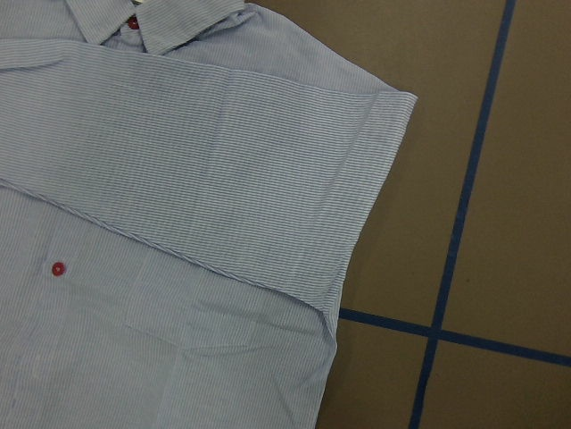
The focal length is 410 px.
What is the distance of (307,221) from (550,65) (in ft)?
0.97

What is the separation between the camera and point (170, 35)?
387 millimetres

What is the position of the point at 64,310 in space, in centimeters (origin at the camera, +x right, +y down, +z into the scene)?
(-20.1, 8.8, 37.2)

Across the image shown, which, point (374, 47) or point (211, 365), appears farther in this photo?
point (374, 47)

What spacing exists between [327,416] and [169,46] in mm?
377

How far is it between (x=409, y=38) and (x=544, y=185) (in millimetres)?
198

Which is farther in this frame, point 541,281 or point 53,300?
point 541,281

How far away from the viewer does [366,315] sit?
1.297 ft

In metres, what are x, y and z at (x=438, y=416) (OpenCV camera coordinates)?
(0.146, 0.196, 0.396)

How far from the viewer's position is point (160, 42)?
38.5 centimetres

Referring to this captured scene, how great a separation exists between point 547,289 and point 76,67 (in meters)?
0.50

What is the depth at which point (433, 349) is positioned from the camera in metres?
0.40

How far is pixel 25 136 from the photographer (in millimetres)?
375

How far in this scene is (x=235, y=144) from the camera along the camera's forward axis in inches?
15.29

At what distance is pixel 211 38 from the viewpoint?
396 mm

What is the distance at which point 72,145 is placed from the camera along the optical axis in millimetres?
378

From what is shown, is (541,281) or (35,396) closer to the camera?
(35,396)

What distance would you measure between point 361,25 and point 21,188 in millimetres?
355

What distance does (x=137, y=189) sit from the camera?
1.248 ft

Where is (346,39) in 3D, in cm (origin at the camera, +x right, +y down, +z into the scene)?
(5.9, -17.0, 40.5)

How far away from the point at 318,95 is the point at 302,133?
0.04 meters
